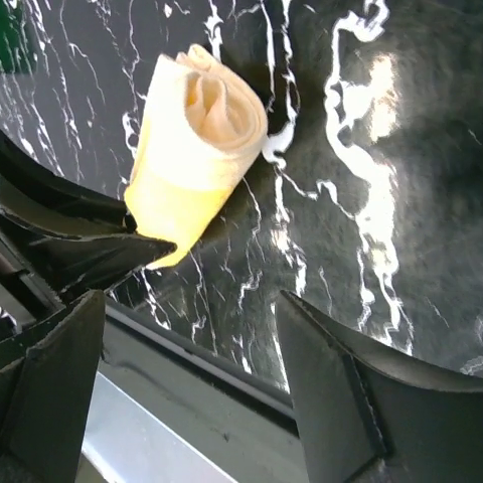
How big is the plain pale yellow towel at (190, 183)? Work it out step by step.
Physical span: about 13.2 cm
Endpoints: (172, 264), (218, 61)
Span in pixels = sqrt((218 - 172)^2 + (264 - 61)^2) = 208 px
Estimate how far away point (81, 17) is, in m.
0.285
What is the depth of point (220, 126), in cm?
18.7
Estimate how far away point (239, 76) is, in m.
0.207
